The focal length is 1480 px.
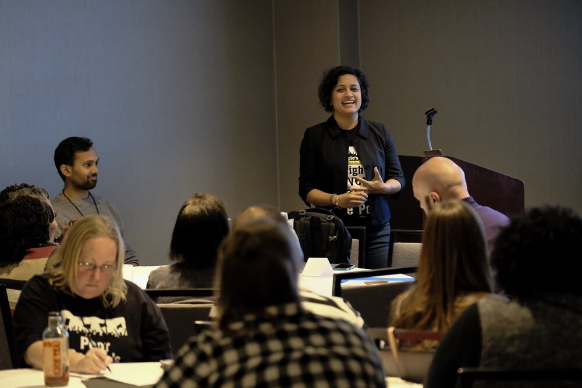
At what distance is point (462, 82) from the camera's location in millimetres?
14469

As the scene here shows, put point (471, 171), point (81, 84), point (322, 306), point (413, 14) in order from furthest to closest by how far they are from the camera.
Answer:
point (413, 14) → point (81, 84) → point (471, 171) → point (322, 306)

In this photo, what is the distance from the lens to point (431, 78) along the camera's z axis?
1484 cm

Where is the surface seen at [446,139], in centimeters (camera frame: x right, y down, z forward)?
(154, -54, 1467)

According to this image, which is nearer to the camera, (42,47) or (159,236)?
(42,47)

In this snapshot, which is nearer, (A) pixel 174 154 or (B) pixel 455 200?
(B) pixel 455 200

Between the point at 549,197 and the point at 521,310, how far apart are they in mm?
10692

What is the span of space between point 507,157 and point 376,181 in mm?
4941

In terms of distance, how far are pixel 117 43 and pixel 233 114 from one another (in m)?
2.54

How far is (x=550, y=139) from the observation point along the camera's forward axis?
13.7 metres

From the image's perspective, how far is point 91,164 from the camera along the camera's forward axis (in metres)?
10.7

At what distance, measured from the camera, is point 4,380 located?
4301mm

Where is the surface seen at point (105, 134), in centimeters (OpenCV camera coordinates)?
(-158, -51, 1266)

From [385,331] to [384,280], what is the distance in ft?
12.0

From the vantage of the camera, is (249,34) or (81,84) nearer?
(81,84)

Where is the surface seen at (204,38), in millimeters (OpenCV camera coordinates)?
(-848, -1530, 14539)

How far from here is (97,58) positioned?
41.2 feet

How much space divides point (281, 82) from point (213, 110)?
59.7 inches

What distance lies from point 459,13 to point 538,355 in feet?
38.0

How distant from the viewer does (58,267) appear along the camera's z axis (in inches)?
201

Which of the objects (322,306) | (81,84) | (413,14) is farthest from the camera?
(413,14)

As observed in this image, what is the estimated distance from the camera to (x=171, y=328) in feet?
18.1

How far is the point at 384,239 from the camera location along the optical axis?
9.77 meters
